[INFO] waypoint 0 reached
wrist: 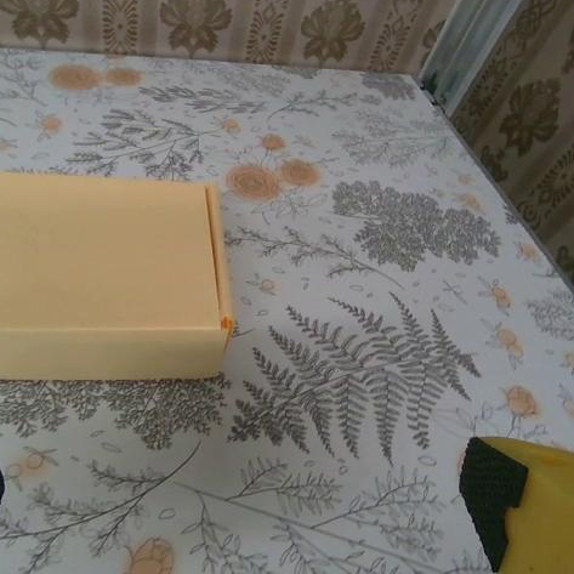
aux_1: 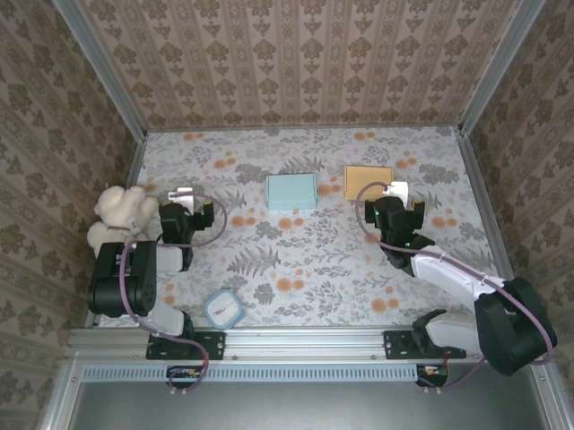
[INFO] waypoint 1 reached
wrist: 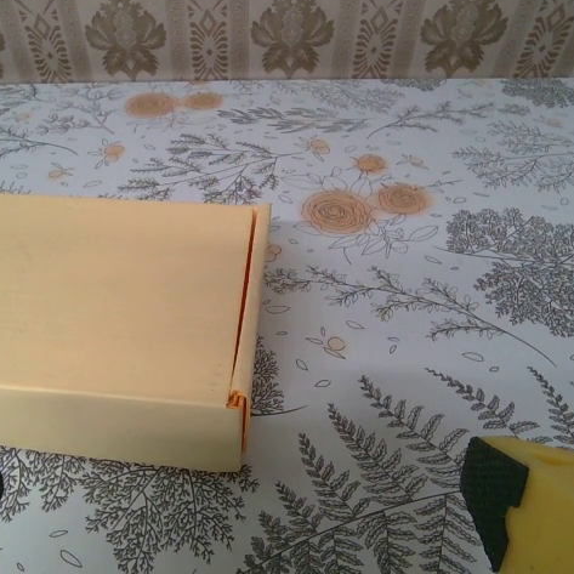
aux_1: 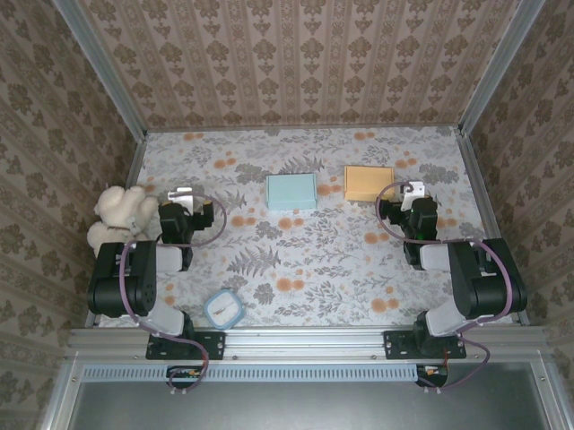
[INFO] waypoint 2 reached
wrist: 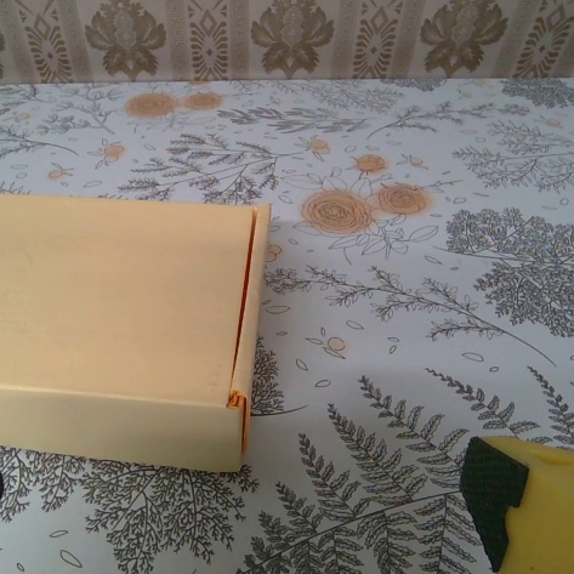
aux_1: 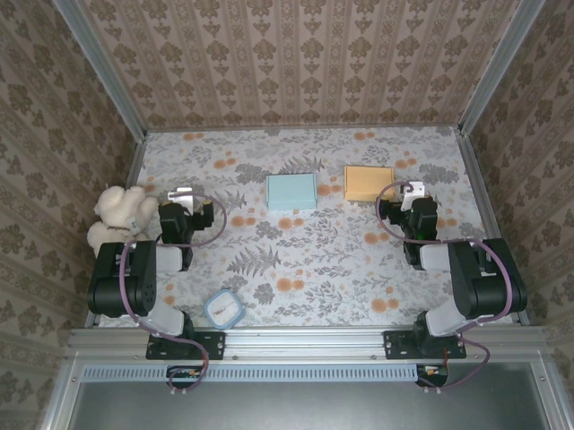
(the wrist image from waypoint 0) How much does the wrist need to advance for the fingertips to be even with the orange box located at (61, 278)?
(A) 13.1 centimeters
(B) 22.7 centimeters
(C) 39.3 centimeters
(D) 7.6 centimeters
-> (A) 13.1 centimeters
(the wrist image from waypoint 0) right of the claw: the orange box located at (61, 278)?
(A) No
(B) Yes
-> (A) No
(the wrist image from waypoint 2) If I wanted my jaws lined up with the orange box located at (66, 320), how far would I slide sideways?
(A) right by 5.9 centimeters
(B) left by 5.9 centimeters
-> (B) left by 5.9 centimeters
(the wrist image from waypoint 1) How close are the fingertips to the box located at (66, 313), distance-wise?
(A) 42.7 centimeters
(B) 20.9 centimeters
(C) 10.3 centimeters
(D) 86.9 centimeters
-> (C) 10.3 centimeters
